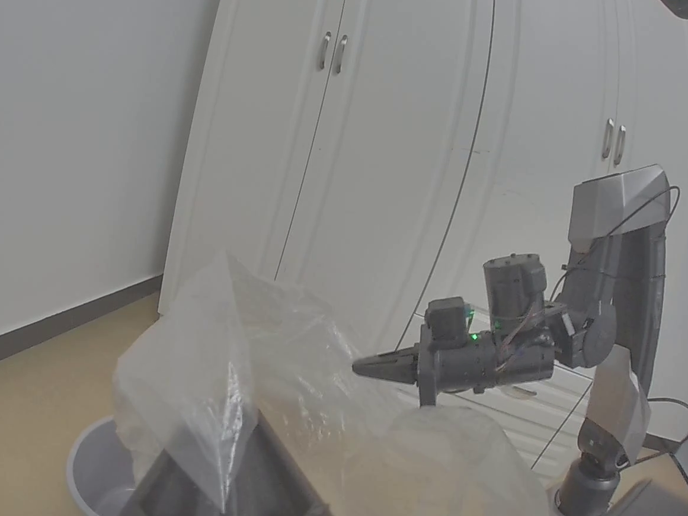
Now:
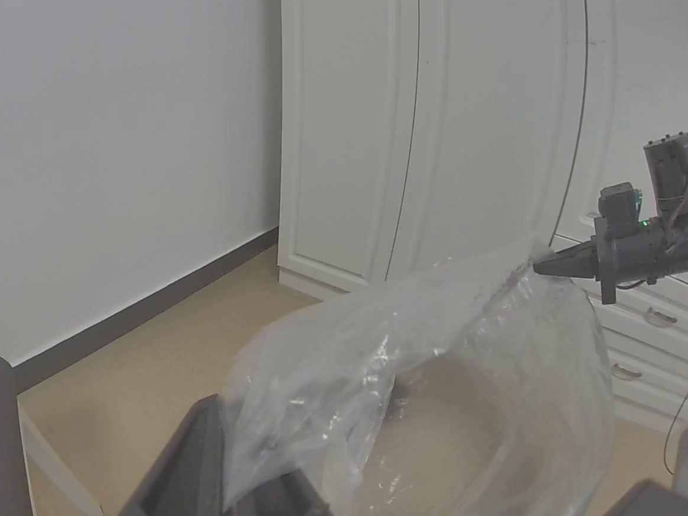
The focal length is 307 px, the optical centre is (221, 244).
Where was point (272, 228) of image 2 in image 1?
[157, 276]
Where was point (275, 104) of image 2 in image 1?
[181, 157]
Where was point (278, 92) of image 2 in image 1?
[186, 146]
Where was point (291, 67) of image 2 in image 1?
[198, 129]
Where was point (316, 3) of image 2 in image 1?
[234, 75]
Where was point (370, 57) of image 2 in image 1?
[269, 134]
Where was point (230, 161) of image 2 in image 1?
[125, 204]
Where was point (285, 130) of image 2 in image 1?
[181, 186]
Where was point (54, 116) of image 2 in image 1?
out of view
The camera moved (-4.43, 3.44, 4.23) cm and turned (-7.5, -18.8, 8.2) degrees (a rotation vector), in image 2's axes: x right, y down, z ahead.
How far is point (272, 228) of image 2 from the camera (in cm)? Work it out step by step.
Same point in image 1: (157, 276)
Lens distortion: small
Without the rotation = (157, 276) rotated by (7.5, 18.8, -8.2) degrees = (261, 237)
Shift in x = 261 - 272 = -11 px
Pixels from centre = 261 - 221 = 40 px
Depth = (focal length * move right - pixels from centre * move ahead) / shift = (307 * (-4.43) - 40 * 4.23) / (-11) = (-1360.01 - 169.2) / (-11) = -1529.21 / (-11) = 139.0 cm
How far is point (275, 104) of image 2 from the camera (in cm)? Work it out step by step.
Same point in image 1: (181, 157)
Lens distortion: too large to triangulate
Depth: about 120.0 cm
